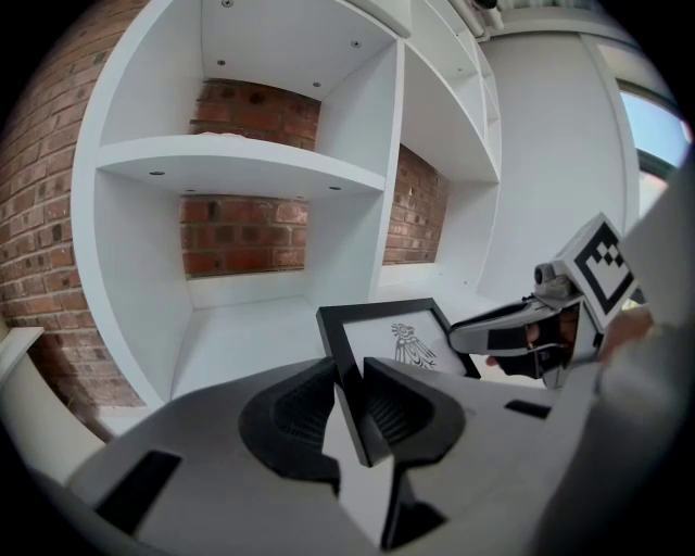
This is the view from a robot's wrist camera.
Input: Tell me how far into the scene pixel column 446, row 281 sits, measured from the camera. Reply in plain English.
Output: Roughly 29.8 inches.
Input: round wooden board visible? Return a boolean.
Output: False
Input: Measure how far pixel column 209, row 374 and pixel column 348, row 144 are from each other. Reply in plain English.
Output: Just about 14.6 inches.
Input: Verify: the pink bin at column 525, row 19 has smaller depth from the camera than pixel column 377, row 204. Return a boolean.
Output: I can't answer that: there isn't a pink bin in the photo.
